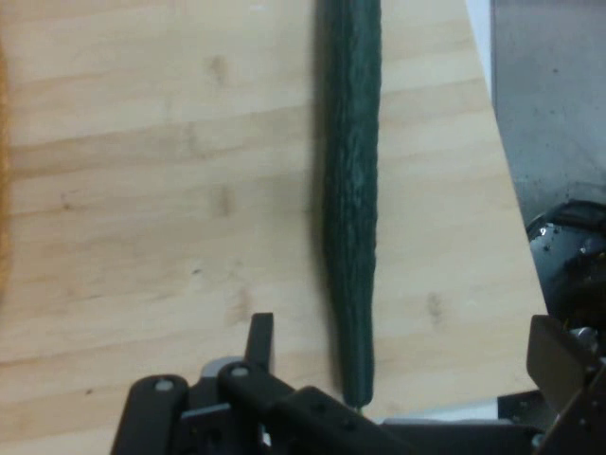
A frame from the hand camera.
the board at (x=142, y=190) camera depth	39 cm
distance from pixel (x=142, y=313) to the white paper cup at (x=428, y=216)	not in the image
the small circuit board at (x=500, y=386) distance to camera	can't see any small circuit board
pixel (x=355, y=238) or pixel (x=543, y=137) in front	pixel (x=355, y=238)
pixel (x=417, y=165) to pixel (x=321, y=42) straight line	11 cm
